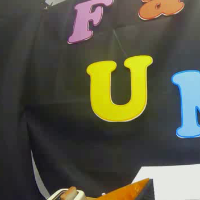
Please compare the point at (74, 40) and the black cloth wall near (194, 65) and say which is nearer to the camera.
the black cloth wall near (194, 65)
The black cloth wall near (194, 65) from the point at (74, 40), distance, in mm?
approx. 644 mm
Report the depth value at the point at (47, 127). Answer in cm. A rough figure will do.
approx. 98 cm
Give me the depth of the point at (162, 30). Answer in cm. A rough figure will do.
approx. 73 cm
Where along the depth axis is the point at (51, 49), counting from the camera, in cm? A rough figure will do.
approx. 103 cm
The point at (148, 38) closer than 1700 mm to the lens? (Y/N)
Y
